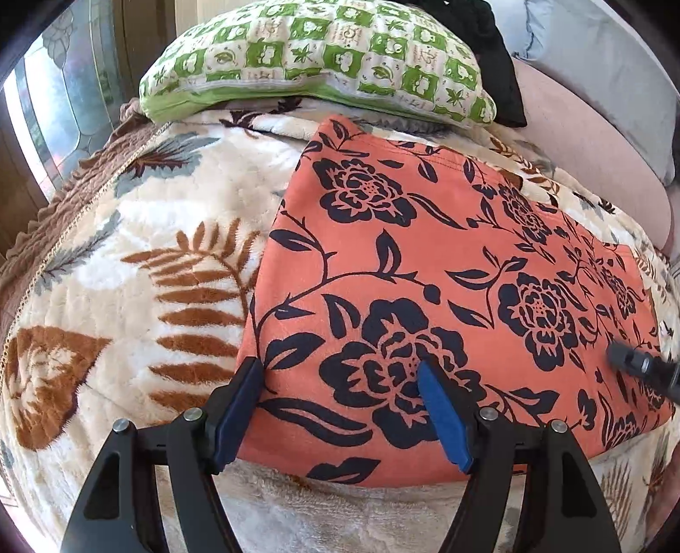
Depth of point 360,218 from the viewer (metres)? approx. 0.162 metres
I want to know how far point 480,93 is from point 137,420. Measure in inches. approx. 17.5 inches
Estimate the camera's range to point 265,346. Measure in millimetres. approx. 110 millimetres
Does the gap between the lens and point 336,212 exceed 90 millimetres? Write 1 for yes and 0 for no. 1
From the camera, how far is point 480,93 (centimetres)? approx. 24.1 centimetres
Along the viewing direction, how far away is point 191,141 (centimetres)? approx. 26.8 centimetres
